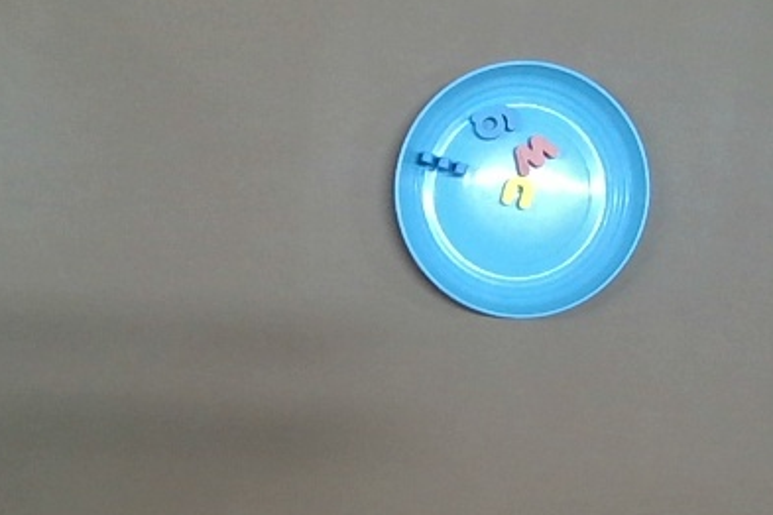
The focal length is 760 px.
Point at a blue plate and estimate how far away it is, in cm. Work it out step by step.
Position in the image: (524, 168)
Edges: (522, 61), (522, 317)
Apparent size = 317 − 61 = 256 px
Actual size ≈ 19.7 cm
Depth = focal length × actual size ÷ apparent size = 760 × 19.7 ÷ 256 = 58.5 cm
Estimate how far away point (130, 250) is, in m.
0.606
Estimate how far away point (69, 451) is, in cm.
62.0
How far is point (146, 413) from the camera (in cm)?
61.9
